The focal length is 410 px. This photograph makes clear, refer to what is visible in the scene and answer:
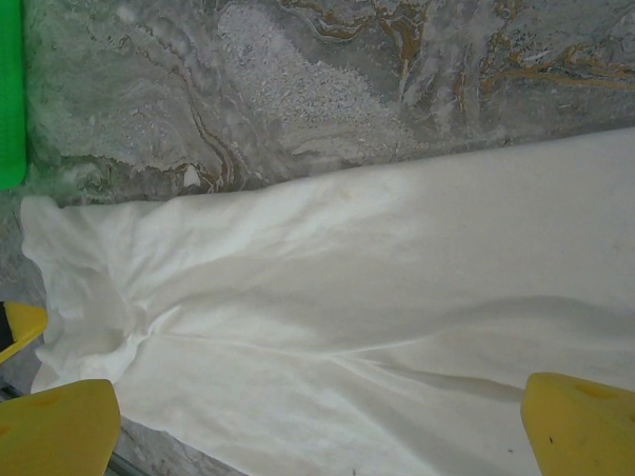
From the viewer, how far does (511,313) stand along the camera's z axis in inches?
7.70

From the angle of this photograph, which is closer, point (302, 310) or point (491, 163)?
point (491, 163)

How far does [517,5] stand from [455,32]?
28 millimetres

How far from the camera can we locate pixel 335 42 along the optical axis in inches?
9.62

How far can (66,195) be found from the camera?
1.566 ft

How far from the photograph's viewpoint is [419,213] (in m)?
0.220

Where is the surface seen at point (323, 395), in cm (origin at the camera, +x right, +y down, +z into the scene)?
(0.4, 10.3, 26.7)

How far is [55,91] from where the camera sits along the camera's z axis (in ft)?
1.567

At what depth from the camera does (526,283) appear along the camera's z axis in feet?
0.626

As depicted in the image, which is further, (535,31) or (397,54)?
(397,54)

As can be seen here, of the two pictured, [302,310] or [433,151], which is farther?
[302,310]

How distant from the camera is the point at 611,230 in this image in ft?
0.557

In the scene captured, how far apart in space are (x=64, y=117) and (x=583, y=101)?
0.505 meters

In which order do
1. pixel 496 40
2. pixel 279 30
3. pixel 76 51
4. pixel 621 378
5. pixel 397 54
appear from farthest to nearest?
1. pixel 76 51
2. pixel 279 30
3. pixel 397 54
4. pixel 496 40
5. pixel 621 378

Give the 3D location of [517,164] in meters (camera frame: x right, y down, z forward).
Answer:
(0.093, -0.034, 0.190)

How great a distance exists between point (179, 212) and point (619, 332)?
29.3 cm

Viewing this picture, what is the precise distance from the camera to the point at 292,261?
10.75 inches

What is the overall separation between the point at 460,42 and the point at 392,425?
0.211m

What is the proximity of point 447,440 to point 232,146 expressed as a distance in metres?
0.236

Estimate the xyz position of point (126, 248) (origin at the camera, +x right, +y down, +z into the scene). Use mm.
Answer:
(-185, 10, 398)

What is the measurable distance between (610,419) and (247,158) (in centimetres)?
26.1

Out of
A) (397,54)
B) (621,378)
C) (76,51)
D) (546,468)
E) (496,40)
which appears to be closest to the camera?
(546,468)

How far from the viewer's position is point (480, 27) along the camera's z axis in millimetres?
195
